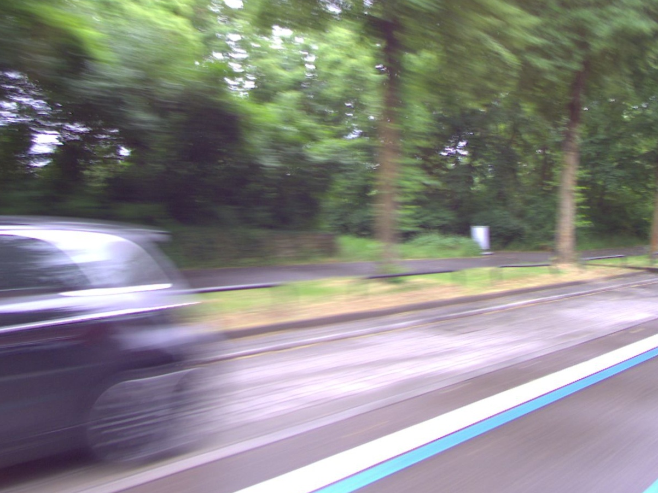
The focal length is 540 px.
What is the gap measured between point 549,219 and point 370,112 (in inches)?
822

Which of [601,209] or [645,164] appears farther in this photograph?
[601,209]

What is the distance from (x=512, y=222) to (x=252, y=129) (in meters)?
15.2

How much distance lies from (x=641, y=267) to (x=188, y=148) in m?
15.1

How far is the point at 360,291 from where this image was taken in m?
9.25

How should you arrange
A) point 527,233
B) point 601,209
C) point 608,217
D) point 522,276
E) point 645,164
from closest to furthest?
point 522,276 → point 527,233 → point 645,164 → point 608,217 → point 601,209

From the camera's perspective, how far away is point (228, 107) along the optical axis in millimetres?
11877

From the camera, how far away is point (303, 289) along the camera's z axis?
30.5 feet

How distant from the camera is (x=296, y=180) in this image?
54.0 feet

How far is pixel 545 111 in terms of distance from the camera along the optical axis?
18.5m

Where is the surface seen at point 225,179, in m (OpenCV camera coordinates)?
(-2.70, -1.67, 13.76)

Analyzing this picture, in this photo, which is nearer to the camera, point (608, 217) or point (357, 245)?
point (357, 245)

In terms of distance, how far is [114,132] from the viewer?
13.2 metres

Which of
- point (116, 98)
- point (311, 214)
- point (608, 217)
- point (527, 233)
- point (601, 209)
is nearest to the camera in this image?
point (116, 98)

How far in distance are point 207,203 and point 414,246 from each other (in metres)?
9.31

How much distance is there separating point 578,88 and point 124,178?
13.0 metres

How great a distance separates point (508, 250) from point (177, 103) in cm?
1761

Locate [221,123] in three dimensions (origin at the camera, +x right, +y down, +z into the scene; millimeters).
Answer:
(-2657, -2908, 13057)

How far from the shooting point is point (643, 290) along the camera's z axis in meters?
13.3

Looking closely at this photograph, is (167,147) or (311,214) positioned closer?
(167,147)

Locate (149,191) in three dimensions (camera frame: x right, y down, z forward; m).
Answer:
(-4.51, -1.33, 13.17)

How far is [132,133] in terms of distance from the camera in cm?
1318

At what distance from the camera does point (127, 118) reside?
35.6 ft
